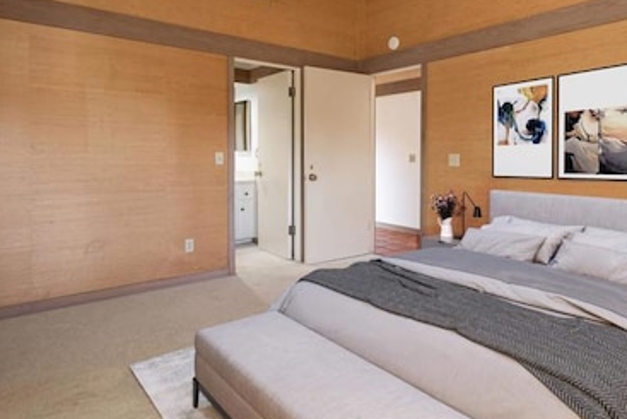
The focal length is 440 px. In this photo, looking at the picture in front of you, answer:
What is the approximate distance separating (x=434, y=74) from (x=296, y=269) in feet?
8.77

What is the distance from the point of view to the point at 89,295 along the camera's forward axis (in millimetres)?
4252

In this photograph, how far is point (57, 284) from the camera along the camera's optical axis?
4121 millimetres

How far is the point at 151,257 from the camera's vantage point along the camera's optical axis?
4.52 m

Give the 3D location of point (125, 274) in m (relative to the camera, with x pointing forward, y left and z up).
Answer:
(4.41, 1.70, -0.57)

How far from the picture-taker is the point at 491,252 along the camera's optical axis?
10.9 feet

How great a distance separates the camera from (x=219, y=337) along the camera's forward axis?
226cm

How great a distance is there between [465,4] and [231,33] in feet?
8.05

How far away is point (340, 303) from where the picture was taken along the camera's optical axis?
2.40m

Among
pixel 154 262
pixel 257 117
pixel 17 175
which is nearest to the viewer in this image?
pixel 17 175

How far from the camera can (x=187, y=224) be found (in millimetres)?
4671

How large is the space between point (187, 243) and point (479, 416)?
143 inches

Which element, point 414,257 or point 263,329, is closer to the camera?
point 263,329

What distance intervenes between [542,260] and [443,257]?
729mm

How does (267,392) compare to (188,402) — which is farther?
(188,402)

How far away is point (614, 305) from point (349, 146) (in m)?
3.80

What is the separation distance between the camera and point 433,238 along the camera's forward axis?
4442 millimetres

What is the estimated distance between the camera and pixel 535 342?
1685mm

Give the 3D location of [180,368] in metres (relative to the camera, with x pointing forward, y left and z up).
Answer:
(2.92, 0.78, -0.95)

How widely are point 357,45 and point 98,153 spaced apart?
327cm

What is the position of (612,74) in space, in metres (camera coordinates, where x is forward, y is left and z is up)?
(3.10, -2.33, 1.05)

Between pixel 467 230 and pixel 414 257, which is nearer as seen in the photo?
pixel 414 257

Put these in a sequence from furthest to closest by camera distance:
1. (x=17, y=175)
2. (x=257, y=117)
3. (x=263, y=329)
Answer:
(x=257, y=117), (x=17, y=175), (x=263, y=329)
